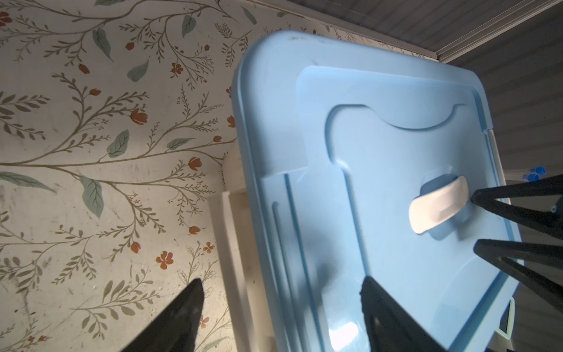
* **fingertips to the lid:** 5.6 centimeters to the right; 5.7 centimeters up; 6.7 centimeters forward.
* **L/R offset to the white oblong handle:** 12.5 centimeters to the right.
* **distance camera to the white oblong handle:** 15.8 centimeters.
